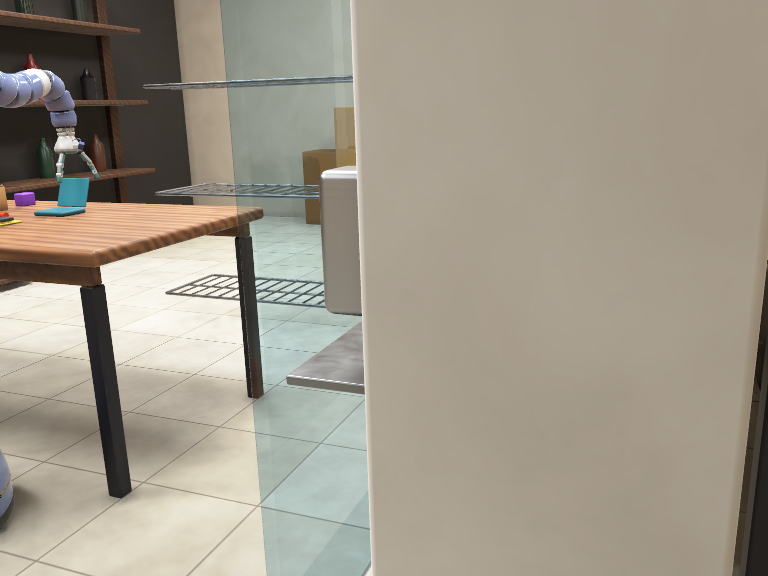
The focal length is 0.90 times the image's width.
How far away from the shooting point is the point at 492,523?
2.827 feet

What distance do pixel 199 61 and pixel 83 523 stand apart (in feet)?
20.426

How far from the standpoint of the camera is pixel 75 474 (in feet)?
7.100

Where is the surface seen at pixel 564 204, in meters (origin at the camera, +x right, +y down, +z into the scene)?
(0.191, -0.088, 0.736)

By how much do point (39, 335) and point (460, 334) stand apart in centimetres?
331.8

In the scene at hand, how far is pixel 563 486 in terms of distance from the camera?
0.815 meters

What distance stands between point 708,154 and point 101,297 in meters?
1.632

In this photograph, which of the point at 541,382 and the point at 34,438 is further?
the point at 34,438

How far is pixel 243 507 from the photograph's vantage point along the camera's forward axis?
1957mm

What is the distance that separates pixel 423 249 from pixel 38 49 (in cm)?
520.4

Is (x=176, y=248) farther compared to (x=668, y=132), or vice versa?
(x=176, y=248)

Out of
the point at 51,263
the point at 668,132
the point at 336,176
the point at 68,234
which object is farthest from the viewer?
the point at 68,234

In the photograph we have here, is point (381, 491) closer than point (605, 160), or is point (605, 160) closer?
point (605, 160)

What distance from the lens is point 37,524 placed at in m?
1.904

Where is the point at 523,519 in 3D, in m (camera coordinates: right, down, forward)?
(0.170, 0.281, 0.845)

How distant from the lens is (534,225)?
2.470 ft

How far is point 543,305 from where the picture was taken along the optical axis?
0.771m

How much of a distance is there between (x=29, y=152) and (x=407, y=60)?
5027 mm

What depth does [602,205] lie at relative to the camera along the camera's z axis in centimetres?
72.2

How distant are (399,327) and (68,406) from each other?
88.43 inches

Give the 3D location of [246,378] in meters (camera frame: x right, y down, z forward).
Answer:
(-0.531, 0.349, 2.683)

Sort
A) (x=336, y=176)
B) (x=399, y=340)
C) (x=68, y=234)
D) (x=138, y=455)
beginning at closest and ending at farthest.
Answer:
(x=399, y=340) → (x=336, y=176) → (x=68, y=234) → (x=138, y=455)

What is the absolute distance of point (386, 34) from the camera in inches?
29.97
